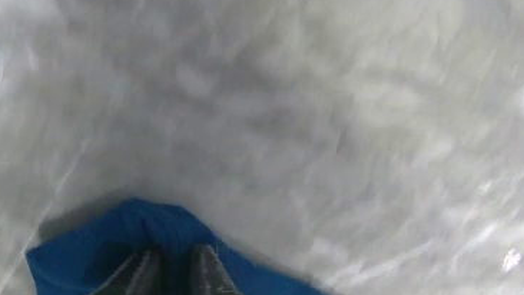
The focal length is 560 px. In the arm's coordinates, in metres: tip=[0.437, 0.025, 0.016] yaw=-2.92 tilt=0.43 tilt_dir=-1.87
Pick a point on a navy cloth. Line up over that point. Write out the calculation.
Navy cloth: at (70, 264)
Spot straight below the gripper: (172, 248)
Gap right in the picture ≈ -0.027 m
Gap up in the picture ≈ -0.001 m
Picture right, in the arm's axes = (cos(yaw), sin(yaw)) = (cos(-2.92), sin(-2.92)) = (-0.976, -0.220)
Picture up, in the arm's axes = (-sin(yaw), cos(yaw)) = (0.220, -0.976)
Move = gap right × picture right + gap up × picture up = -0.027 × (-0.976, -0.220) + (-0.001) × (0.220, -0.976) = (0.026, 0.007) m
New position = tip + move = (0.437, 0.025) + (0.026, 0.007) = (0.463, 0.032) m
Length of the move = √(0.026² + 0.007²) = 0.027 m
Lined up already (within 0.02 m)? 0.027 ≥ 0.02, so no
